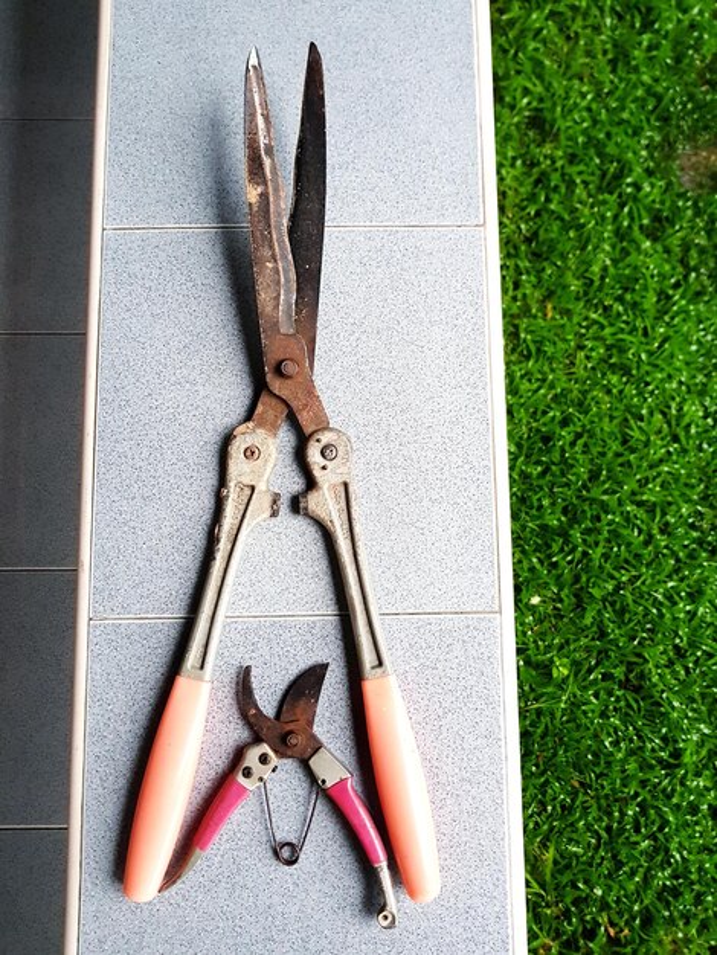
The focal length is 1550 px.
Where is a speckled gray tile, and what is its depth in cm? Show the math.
Location: (330, 852)
Opposite edges: (86, 812), (501, 781)
Apparent size = sqrt((501 - 86)^2 + (812 - 781)^2) = 416 px
Actual size: about 30.3 cm
Depth = focal length * actual size / apparent size = 1550 * 30.3 / 416 = 112.9 cm
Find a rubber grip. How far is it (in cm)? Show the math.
Location: (165, 787)
Opposite edges: (136, 900), (194, 681)
Apparent size = sqrt((194 - 136)^2 + (900 - 681)^2) = 227 px
Actual size: about 16.1 cm
Depth = focal length * actual size / apparent size = 1550 * 16.1 / 227 = 109.9 cm
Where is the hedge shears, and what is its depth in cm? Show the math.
Location: (258, 502)
Opposite edges: (148, 899), (313, 45)
Apparent size = sqrt((313 - 148)^2 + (899 - 45)^2) = 870 px
Actual size: about 64.2 cm
Depth = focal length * actual size / apparent size = 1550 * 64.2 / 870 = 114.4 cm
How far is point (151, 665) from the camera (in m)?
1.142
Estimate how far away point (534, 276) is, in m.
1.494
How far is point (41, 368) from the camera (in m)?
1.448
